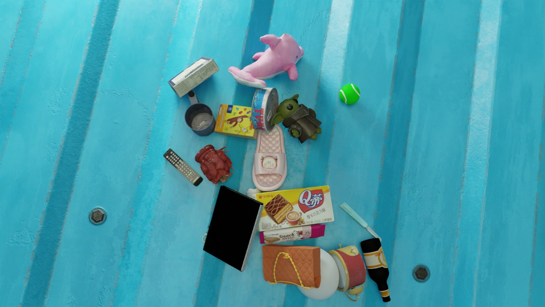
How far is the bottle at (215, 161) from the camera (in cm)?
118.1
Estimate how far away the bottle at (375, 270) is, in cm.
115.8
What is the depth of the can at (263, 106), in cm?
116.5
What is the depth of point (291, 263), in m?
1.080
